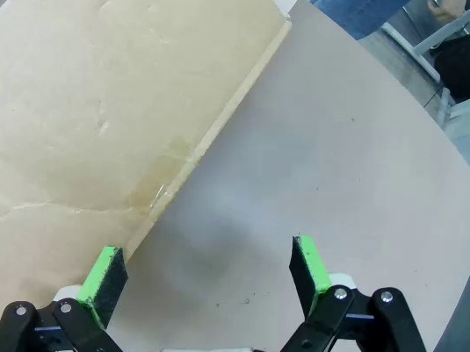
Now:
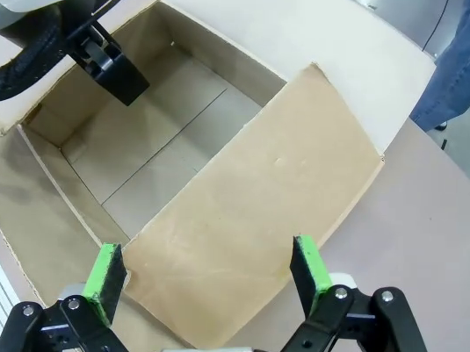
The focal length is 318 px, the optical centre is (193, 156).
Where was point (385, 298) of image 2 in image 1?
on the gripper
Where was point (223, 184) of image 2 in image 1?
[13, 46]
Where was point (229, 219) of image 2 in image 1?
[29, 107]
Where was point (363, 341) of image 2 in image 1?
on the gripper
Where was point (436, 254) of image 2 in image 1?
[366, 164]
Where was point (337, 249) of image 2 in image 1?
[233, 166]
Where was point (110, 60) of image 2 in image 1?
out of view
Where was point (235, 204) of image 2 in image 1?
[36, 80]
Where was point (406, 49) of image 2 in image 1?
out of view
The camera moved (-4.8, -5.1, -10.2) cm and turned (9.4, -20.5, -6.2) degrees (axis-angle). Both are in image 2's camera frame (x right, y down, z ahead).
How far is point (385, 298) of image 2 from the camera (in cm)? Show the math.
Same point in image 1: it moves with the camera, so can't triangulate
Estimated depth ≈ 8.3 cm
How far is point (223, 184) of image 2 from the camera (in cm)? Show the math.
Same point in image 1: (13, 46)
Lens distortion: too large to triangulate
Estimated depth ≈ 23.6 cm
